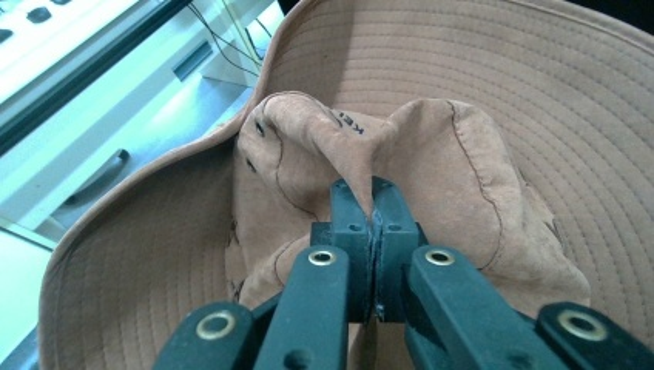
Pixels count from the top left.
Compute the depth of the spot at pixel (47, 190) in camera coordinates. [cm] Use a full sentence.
In camera coordinates, the spot at pixel (47, 190) has a depth of 119 centimetres.
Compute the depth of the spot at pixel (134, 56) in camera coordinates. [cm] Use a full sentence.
In camera coordinates, the spot at pixel (134, 56) has a depth of 124 centimetres.
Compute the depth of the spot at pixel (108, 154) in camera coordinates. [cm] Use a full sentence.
In camera coordinates, the spot at pixel (108, 154) has a depth of 133 centimetres.
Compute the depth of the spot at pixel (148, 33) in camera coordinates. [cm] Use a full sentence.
In camera coordinates, the spot at pixel (148, 33) has a depth of 97 centimetres.
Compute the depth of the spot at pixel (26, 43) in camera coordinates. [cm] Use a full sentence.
In camera coordinates, the spot at pixel (26, 43) has a depth of 105 centimetres.
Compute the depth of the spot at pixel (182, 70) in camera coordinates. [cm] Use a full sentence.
In camera coordinates, the spot at pixel (182, 70) has a depth of 142 centimetres.
